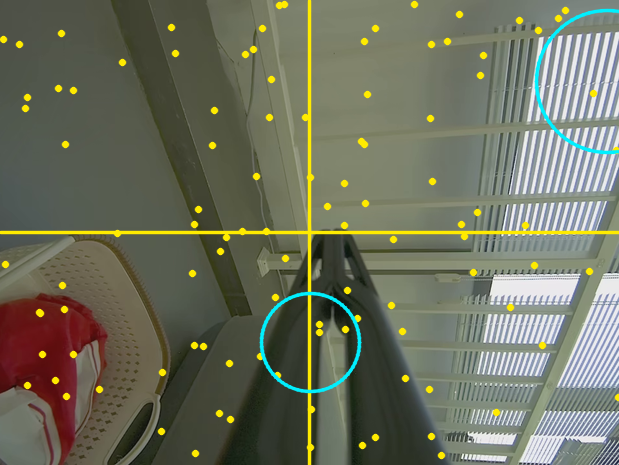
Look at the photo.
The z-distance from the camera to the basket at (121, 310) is 18 inches.
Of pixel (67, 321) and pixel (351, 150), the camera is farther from pixel (351, 150).
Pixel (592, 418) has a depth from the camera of 53 inches.
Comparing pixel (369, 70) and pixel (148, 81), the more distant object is pixel (369, 70).
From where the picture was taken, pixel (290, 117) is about 30 inches away.
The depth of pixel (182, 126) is 26 inches.
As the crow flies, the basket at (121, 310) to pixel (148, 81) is 18 inches.
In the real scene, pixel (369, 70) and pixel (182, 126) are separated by 21 inches, point to point.
